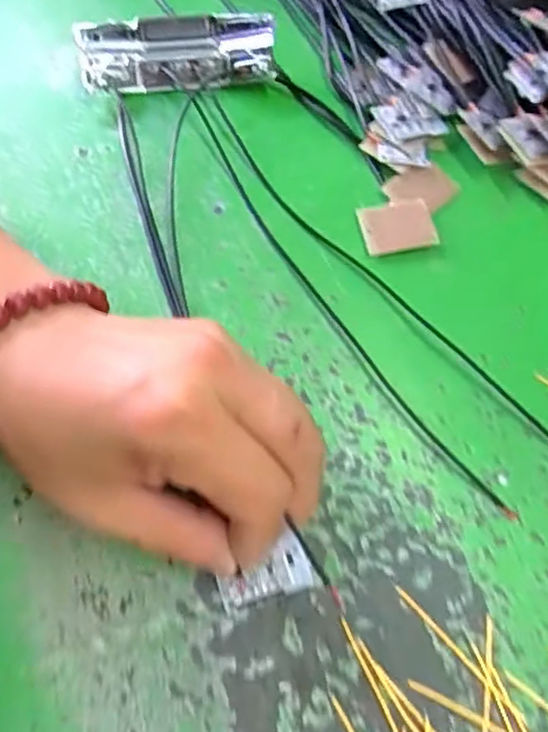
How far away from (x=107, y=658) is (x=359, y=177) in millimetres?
229

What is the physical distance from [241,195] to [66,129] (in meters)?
0.102

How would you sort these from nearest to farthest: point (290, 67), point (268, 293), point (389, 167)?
point (268, 293), point (389, 167), point (290, 67)

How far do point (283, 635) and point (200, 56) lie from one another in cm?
27.6

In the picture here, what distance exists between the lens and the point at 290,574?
21.5 cm

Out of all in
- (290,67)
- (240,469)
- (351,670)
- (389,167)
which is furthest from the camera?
(290,67)

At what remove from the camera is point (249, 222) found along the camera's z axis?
0.281 metres

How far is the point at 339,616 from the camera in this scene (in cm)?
20.9

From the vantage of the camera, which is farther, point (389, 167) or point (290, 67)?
point (290, 67)

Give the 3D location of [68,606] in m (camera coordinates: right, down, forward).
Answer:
(-0.071, 0.083, 0.210)

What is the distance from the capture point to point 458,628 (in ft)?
0.681

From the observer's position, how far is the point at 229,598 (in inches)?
8.36

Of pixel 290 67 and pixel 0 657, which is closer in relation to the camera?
pixel 0 657

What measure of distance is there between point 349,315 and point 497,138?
11.5 centimetres

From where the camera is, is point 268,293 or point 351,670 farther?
point 268,293

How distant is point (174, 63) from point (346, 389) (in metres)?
0.197

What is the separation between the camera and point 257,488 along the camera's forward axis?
176 millimetres

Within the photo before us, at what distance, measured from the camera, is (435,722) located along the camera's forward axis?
0.196 m

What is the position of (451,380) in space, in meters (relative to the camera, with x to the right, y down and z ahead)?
(0.071, 0.006, 0.245)

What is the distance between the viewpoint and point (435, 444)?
23.4 centimetres

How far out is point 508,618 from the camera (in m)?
0.209

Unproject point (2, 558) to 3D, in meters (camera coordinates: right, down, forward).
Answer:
(-0.097, 0.069, 0.217)
